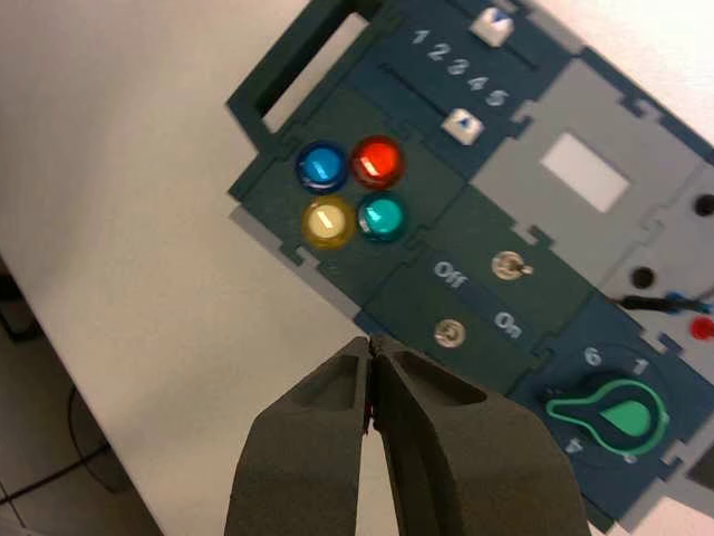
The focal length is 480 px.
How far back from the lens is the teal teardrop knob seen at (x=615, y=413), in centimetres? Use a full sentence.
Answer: The teal teardrop knob seen at (x=615, y=413) appears at a camera distance of 26.5 centimeters.
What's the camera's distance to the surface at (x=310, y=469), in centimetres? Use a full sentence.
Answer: In this image, the depth of the surface at (x=310, y=469) is roughly 7.1 centimeters.
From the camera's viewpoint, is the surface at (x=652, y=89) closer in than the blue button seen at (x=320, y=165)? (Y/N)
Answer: N
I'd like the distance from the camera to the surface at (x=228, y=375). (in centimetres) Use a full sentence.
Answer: The distance from the camera to the surface at (x=228, y=375) is 37.8 centimeters.
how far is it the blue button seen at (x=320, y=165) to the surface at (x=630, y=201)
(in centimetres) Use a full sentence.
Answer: The distance from the blue button seen at (x=320, y=165) to the surface at (x=630, y=201) is 18.6 centimeters.
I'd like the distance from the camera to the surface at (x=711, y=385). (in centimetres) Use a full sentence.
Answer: The range from the camera to the surface at (x=711, y=385) is 28.4 centimeters.
